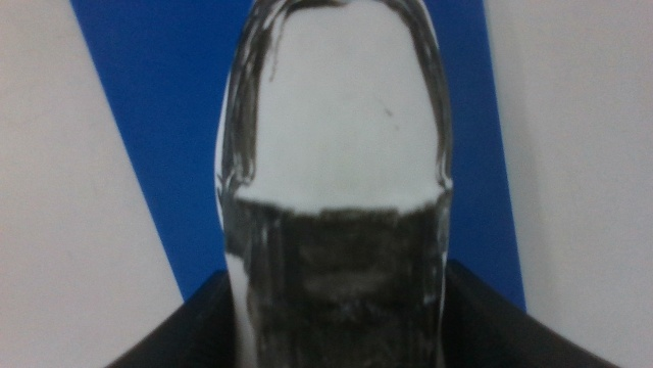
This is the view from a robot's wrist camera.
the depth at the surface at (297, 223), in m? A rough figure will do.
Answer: Approximately 0.08 m.
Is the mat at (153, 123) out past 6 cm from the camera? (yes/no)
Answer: yes
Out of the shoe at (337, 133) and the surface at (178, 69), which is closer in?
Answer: The shoe at (337, 133) is closer to the camera.
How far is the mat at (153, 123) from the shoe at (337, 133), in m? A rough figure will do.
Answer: Straight line: 0.07 m.
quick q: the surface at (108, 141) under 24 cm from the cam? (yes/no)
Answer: yes
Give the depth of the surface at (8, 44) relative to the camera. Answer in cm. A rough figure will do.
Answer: I'd estimate 12 cm.
